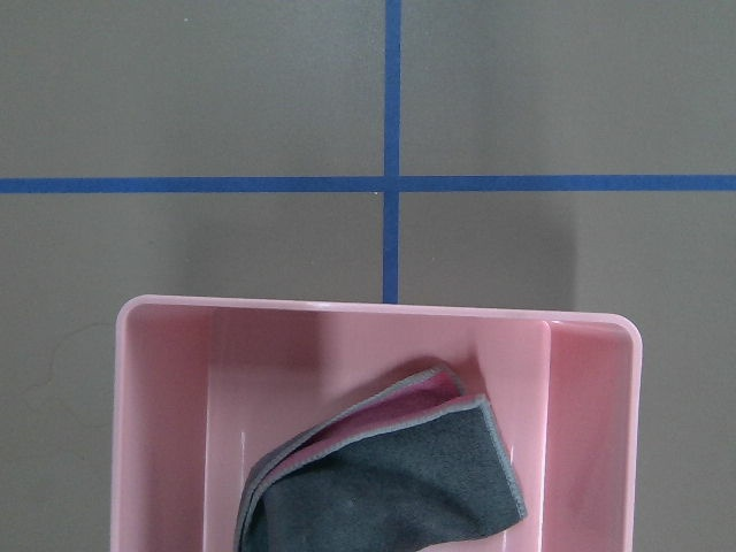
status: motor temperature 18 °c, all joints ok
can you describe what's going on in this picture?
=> a pink plastic container sits on a grey surface, with a dark grey and pink cloth lying inside it. blue lines cross on the surface above the container, and the bottom of the container is cut off by the edge of the photo.
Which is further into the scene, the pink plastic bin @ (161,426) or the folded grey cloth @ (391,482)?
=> folded grey cloth
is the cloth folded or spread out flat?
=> folded over
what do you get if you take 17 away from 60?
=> 60 minus 17 is 43.
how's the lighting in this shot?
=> dim, with soft shadows
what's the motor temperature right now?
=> 18 °c
